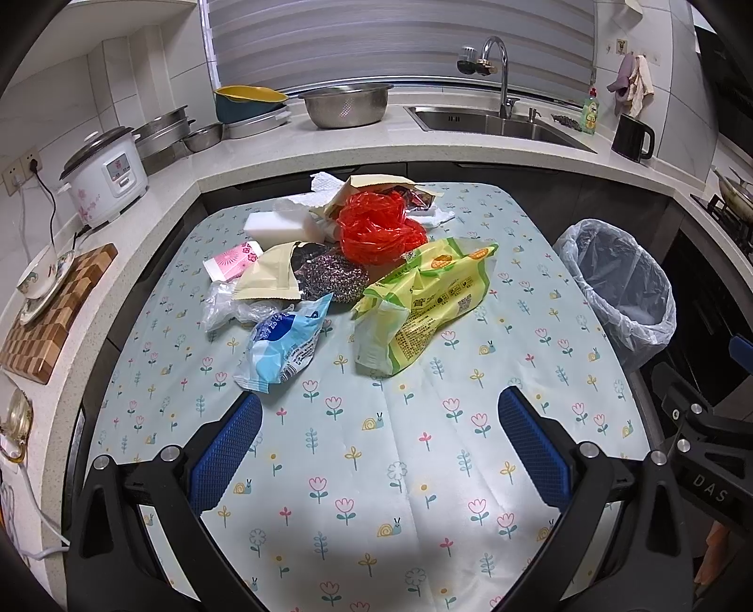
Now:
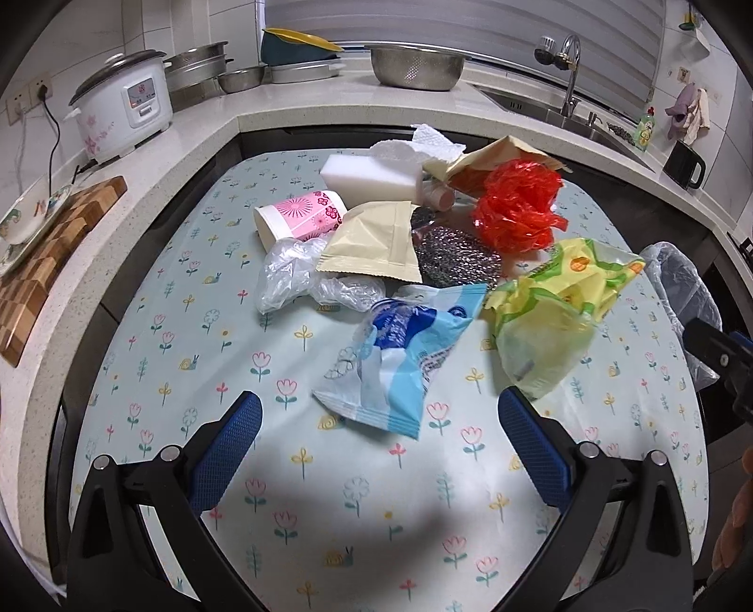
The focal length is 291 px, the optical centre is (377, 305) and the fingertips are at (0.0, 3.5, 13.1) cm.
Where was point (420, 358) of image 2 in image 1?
[292, 349]
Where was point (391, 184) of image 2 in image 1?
[287, 229]
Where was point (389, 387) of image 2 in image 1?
[256, 363]
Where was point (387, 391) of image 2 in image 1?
[255, 366]
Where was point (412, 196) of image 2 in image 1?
[304, 236]
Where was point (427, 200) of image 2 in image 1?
[325, 235]
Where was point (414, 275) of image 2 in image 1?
[294, 294]
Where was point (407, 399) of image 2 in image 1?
[266, 371]
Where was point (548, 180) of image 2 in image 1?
[384, 202]
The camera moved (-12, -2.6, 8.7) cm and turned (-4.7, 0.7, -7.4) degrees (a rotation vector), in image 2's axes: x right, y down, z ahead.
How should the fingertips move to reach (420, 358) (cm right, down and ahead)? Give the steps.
Match in image 1: (292, 349)
Lens distortion: small
Corrected for the turn = (292, 349) rotated by (4.7, -0.7, 7.4) degrees = (285, 314)
Parallax in x = 285 - 420 = -135 px
Pixels from centre = 285 - 377 = -92 px
Depth = (focal length × move right - pixels from centre × move ahead) / parallax = (291 × (-12) - (-92) × 8.7) / (-135) = (-3492 - (-800.4)) / (-135) = -2691.6 / (-135) = 19.9 cm
Right of the camera = (x - centre x) × depth / focal length = (420 - 377) × 19.9 / 291 = 2.9 cm
Down from the camera = (y - centre y) × depth / focal length = (358 - 305) × 19.9 / 291 = 3.6 cm
From the fingertips = (right, down, depth) - fingertips = (2.9, 3.6, 19.9) - (0.0, 3.5, 13.1) = (2.9, 0.1, 6.8) cm
Between the fingers? no
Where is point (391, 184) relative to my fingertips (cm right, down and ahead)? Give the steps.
Match in image 1: (287, 229)
Lens distortion: too large to triangulate
Estimated depth ≈ 26.0 cm
Right of the camera ≈ 1.3 cm
Down from the camera ≈ -11.6 cm
From the fingertips = (right, down, depth) - fingertips = (1.3, -11.6, 26.0) - (0.0, 3.5, 13.1) = (1.3, -15.1, 12.9) cm
Between the fingers? no
